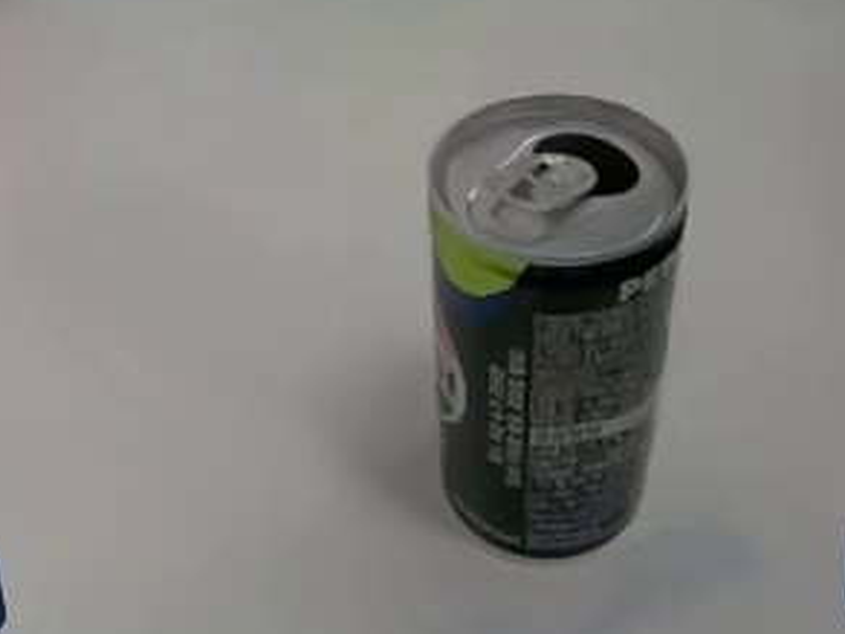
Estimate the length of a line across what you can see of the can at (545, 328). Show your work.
True size ≈ 5.0 cm
Endpoints: (435, 328), (669, 328)
Apparent size = 669 - 435 = 234 px
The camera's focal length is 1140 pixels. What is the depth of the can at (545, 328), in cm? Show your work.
Depth = focal length × true size / apparent size = 1140 × 5.0 / 234 = 24.4 cm
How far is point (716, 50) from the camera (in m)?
0.434
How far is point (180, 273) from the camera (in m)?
0.359
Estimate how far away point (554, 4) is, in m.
0.466
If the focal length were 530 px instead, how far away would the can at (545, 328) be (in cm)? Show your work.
Depth = focal length × true size / apparent size = 530 × 5.0 / 234 = 11.3 cm
